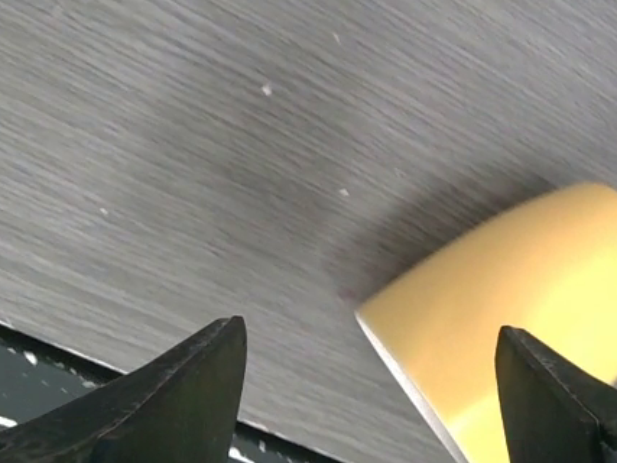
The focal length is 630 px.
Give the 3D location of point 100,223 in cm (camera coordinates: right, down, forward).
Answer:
(-7.9, -0.3, 25.2)

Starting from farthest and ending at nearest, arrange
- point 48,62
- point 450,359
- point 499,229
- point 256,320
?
1. point 256,320
2. point 48,62
3. point 499,229
4. point 450,359

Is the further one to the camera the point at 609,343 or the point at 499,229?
the point at 499,229

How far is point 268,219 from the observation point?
0.840 feet

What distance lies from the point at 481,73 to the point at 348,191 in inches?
2.85

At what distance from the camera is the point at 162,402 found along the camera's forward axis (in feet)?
0.321

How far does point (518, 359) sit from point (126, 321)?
0.592 feet

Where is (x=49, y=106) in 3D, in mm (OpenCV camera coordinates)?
(-94, -45, 243)

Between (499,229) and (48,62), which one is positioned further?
(48,62)

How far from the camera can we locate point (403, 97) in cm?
25.2

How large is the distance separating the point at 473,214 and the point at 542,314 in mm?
76

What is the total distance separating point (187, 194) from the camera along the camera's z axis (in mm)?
252

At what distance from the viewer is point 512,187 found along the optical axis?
26.1 centimetres

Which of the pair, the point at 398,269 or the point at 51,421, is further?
the point at 398,269

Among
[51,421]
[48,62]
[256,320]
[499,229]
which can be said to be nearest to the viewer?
[51,421]

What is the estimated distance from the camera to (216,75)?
245 millimetres

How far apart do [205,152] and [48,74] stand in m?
0.061

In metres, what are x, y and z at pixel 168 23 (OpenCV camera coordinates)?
(-0.051, -0.076, 0.241)

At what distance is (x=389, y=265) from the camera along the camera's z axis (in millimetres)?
263

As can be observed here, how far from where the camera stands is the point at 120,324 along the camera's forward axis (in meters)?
0.259

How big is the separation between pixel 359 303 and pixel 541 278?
0.287 feet

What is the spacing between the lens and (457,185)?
25.9cm

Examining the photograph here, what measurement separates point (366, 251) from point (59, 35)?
0.139 metres
